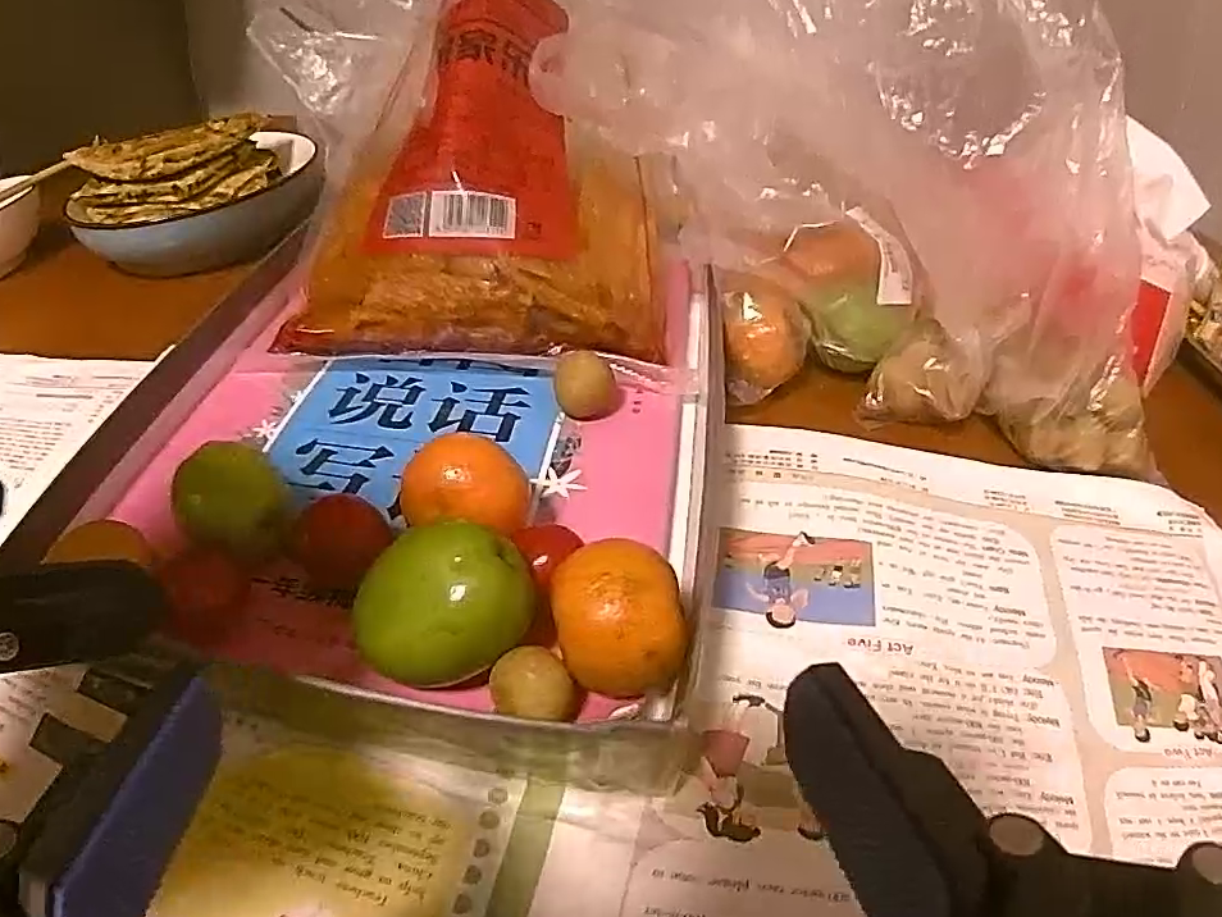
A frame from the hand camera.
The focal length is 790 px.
Hey, how wide's the green fruit at (443, 603), in centimeters?
For the green fruit at (443, 603), the width is 4.9 centimeters.
Say the depth of the green fruit at (443, 603). (Unit: centimeters)
The range from the camera to the green fruit at (443, 603) is 19.5 centimeters.
